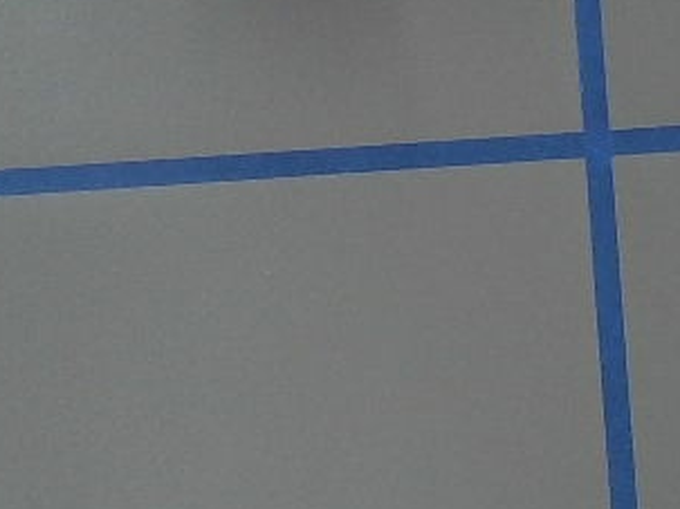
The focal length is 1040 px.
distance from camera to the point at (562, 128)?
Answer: Looks like 15.0 inches.
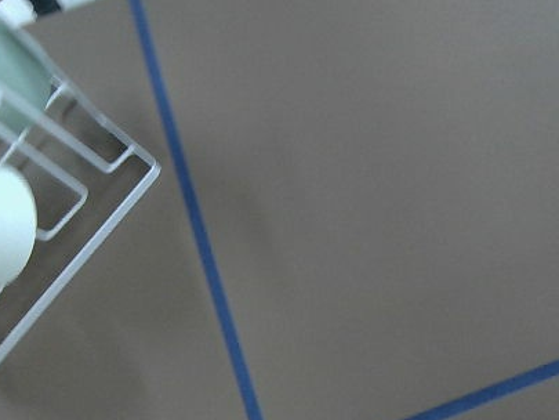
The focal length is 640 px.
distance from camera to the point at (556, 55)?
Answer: Looks like 19.2 inches.
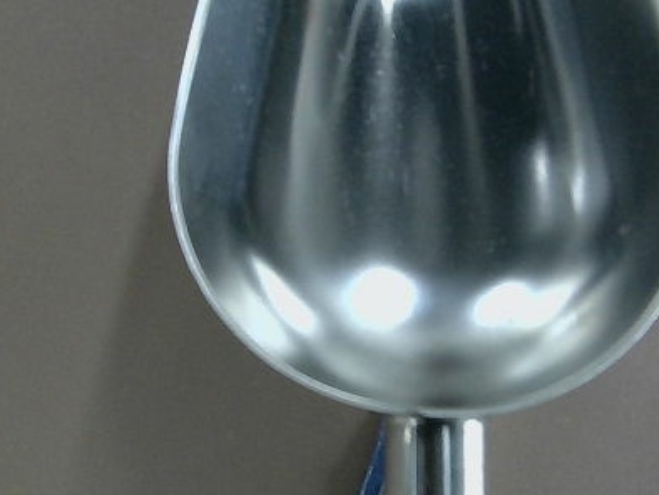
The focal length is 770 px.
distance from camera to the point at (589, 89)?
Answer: Looks like 5.7 inches.
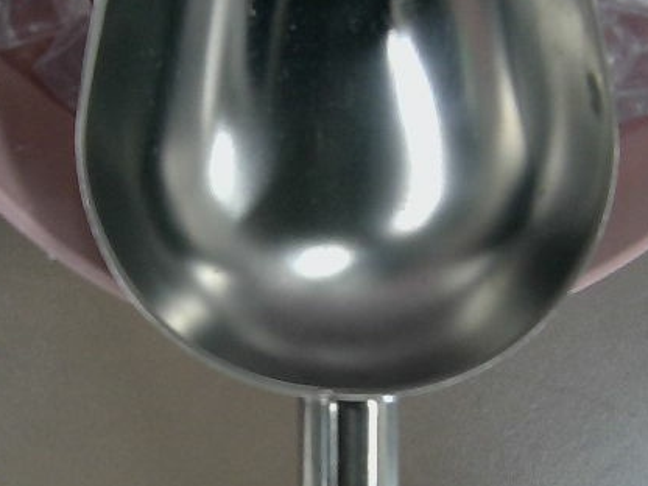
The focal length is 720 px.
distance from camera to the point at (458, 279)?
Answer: Looks like 5.2 inches.
